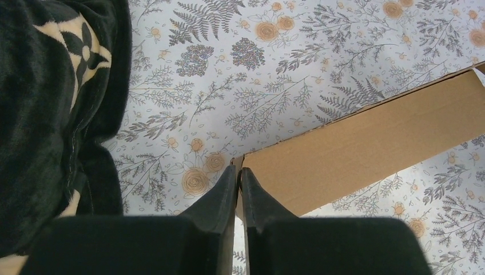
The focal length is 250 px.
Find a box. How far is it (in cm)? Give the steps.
Location: (315, 167)
Opposite edges: (358, 112), (384, 178)
Apparent size = sqrt((384 - 358)^2 + (178 - 112)^2) = 71 px
Physical size: about 6.0 cm
Distance from the camera = focal length * physical size / apparent size = 250 * 6.0 / 71 = 21.1 cm
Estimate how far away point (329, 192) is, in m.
0.196
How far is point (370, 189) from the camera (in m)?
0.392
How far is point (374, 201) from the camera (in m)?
0.387
